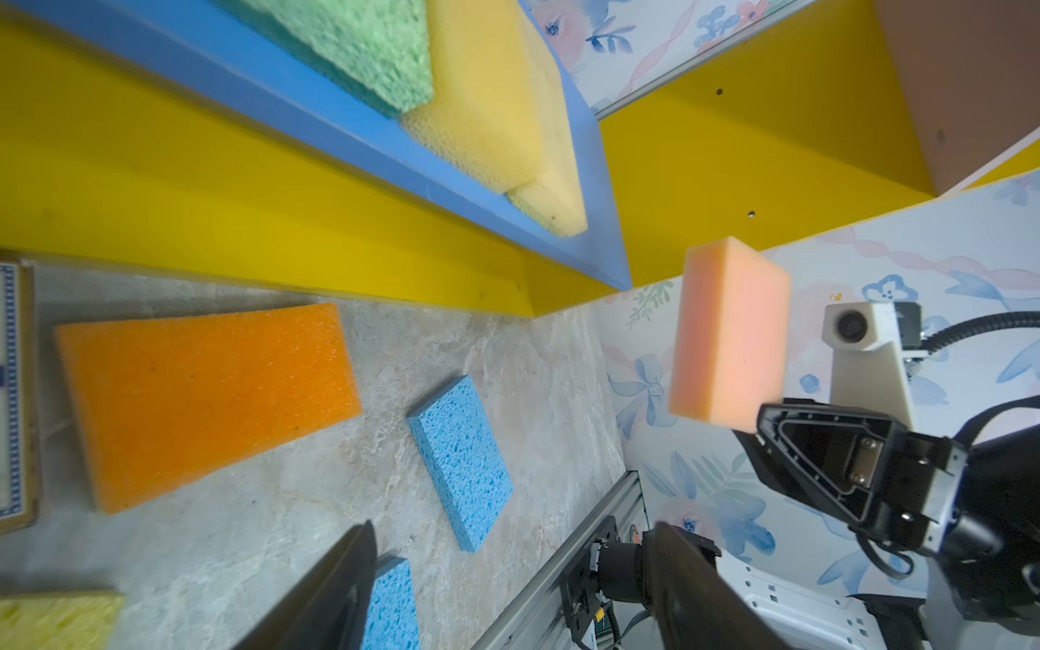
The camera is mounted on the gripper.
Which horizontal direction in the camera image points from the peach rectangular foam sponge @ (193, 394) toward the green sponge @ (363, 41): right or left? right
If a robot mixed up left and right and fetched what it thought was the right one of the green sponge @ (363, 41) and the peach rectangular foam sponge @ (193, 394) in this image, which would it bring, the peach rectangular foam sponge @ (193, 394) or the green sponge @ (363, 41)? the peach rectangular foam sponge
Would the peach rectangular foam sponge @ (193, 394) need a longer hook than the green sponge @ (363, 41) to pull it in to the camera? yes
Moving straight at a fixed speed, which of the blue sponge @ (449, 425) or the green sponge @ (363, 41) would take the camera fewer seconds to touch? the green sponge
